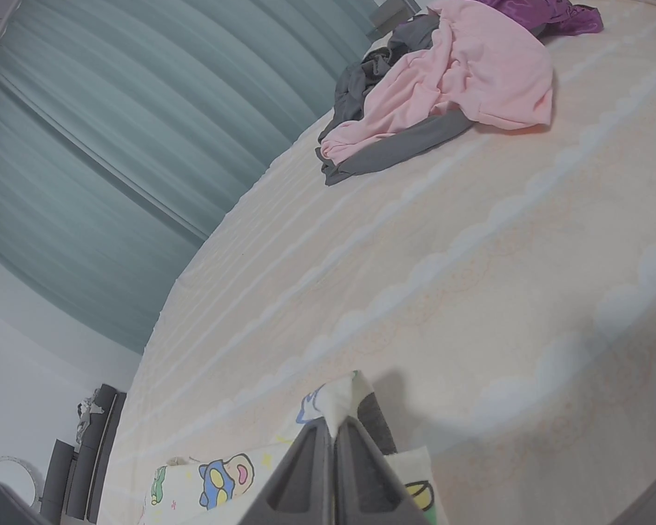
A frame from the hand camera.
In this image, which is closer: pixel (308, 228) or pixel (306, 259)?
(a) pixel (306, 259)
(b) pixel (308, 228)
(a)
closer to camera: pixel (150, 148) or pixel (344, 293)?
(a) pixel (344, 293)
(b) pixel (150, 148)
(a)
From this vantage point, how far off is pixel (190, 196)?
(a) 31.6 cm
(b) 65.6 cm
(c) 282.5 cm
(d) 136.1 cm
(d)
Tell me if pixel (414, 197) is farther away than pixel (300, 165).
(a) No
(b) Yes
(a)
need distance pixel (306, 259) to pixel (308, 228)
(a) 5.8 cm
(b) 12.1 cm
(a)
